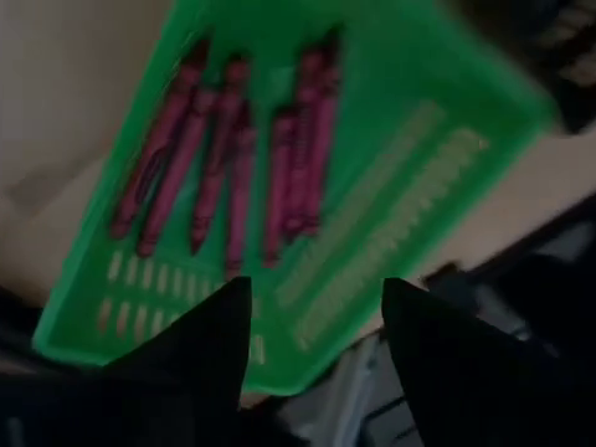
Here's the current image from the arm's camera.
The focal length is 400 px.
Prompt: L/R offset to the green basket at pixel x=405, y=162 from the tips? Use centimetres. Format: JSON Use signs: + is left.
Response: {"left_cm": -4.0}

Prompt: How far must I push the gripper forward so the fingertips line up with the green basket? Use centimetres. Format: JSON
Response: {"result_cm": 6.7}

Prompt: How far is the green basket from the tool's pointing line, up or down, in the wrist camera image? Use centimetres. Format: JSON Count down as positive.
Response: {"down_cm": -2.4}

